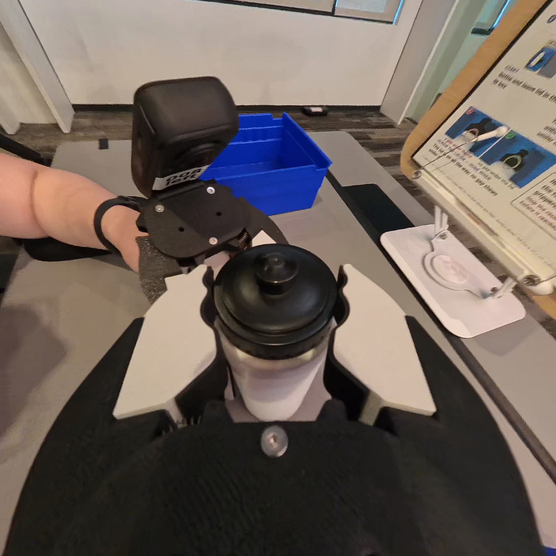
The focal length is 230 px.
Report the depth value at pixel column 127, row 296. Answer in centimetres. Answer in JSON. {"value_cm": 33.0}
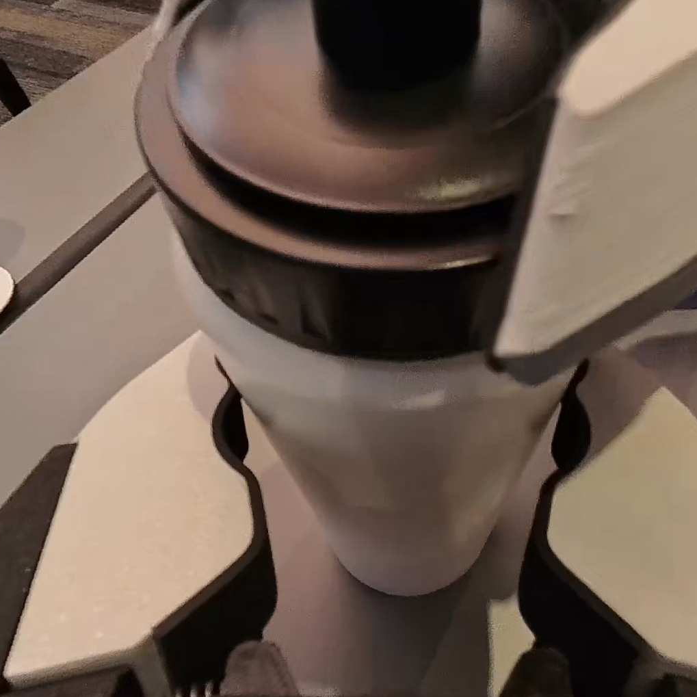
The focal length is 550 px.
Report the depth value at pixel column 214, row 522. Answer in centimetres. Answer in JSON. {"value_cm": 7.7}
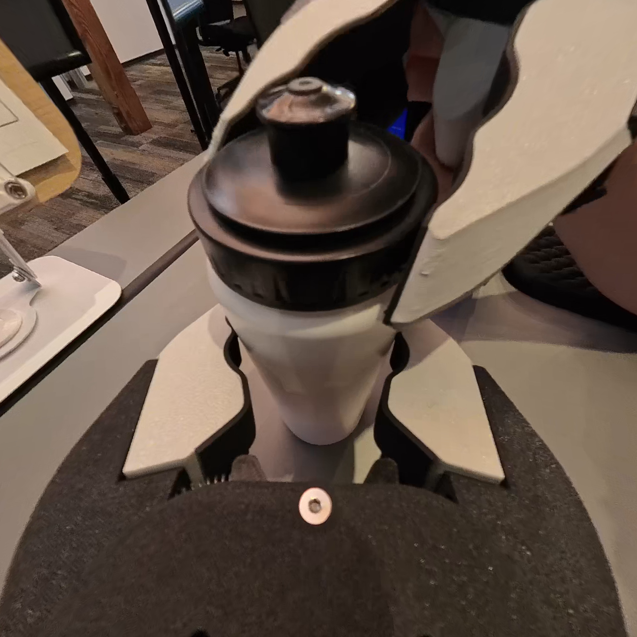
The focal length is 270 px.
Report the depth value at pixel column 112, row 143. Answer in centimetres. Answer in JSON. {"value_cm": 230.2}
